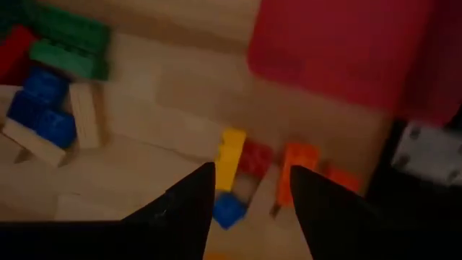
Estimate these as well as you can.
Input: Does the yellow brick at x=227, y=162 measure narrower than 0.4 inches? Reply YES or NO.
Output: NO
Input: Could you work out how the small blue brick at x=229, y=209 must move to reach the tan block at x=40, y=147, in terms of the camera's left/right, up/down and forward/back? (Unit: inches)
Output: left: 8.4, up: 2.7 and forward: 0.0
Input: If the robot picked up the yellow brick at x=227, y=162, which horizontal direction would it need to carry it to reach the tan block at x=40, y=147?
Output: left
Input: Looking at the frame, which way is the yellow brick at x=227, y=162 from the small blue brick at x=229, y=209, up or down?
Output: up
